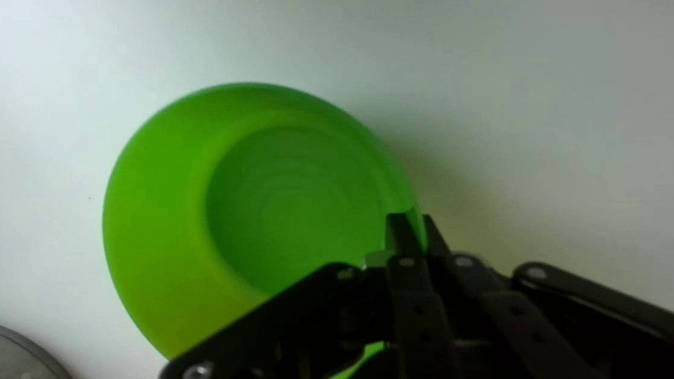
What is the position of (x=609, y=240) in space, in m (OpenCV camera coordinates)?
(0.117, 0.022, 0.190)

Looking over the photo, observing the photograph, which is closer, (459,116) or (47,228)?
(459,116)

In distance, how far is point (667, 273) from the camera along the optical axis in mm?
192

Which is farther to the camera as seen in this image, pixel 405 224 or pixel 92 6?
pixel 92 6

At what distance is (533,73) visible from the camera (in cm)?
17.5

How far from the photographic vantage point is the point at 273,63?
7.18 inches

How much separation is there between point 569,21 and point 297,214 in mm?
132

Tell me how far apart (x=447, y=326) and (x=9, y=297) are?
23.7cm

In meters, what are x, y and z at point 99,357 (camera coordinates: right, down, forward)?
(-0.126, 0.089, 0.231)

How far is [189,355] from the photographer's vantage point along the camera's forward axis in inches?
3.55

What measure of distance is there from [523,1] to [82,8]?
177 mm

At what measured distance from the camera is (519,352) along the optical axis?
85 millimetres

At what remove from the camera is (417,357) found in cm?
8.1

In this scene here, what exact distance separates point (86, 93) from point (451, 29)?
157 millimetres

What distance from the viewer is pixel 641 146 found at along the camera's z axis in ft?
0.586

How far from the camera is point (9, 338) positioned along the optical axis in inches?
8.68

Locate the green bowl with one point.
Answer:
(298,200)
